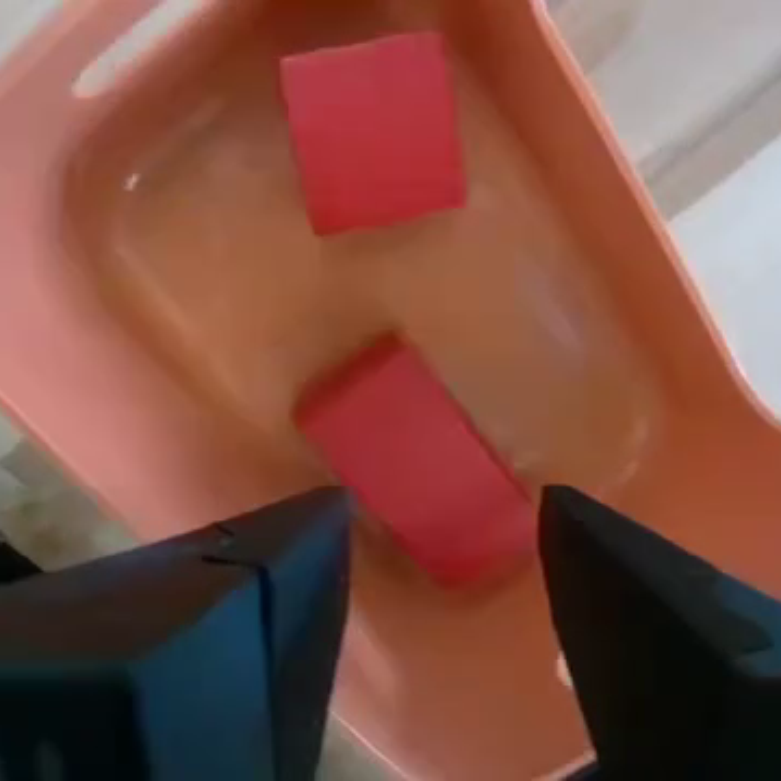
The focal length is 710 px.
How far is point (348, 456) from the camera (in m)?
0.170
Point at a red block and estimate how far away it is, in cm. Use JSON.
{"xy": [367, 90], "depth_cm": 12.3}
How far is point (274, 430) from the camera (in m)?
0.174
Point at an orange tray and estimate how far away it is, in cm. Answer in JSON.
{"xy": [146, 304], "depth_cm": 15.9}
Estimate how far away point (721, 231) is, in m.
0.177
